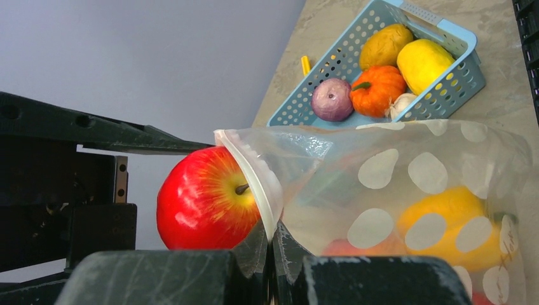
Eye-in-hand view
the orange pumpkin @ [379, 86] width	83 mm
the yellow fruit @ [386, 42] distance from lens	423 mm
